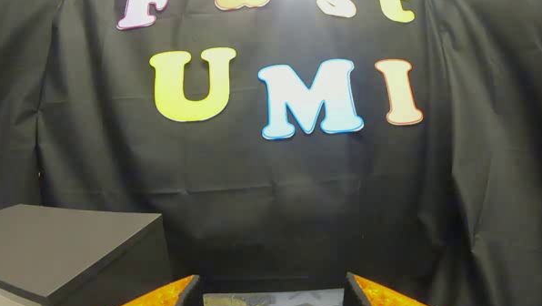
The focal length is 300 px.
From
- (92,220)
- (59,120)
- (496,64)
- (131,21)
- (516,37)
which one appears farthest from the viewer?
(131,21)

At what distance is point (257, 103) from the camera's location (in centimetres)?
104.0

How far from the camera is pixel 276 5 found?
1.068m

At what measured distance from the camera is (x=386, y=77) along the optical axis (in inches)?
41.38

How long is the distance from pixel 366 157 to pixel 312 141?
0.695 feet

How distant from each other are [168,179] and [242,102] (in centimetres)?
40.9

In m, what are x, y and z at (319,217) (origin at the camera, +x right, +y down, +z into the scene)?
(0.170, 0.257, 1.011)

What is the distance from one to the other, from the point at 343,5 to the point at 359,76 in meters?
0.386

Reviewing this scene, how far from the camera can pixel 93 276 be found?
26.5 centimetres

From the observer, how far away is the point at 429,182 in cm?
103.8

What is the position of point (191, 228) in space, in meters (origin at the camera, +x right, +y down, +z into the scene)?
(-0.287, 0.306, 1.011)

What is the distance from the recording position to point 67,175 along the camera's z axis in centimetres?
92.5

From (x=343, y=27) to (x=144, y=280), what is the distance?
1.151m

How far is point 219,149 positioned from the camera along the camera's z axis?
1.030 m

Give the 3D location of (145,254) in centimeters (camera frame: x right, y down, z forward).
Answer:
(-19.2, 17.5, 40.3)

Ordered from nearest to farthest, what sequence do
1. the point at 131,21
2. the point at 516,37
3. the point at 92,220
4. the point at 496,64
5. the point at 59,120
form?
the point at 92,220, the point at 516,37, the point at 496,64, the point at 59,120, the point at 131,21

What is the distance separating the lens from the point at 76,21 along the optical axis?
947mm

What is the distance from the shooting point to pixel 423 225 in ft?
3.447

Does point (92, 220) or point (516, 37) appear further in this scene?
point (516, 37)

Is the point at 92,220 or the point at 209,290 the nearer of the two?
the point at 92,220

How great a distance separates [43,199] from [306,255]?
40.53 inches

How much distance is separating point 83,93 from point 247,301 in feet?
3.281

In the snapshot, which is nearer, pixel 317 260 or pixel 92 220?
pixel 92 220
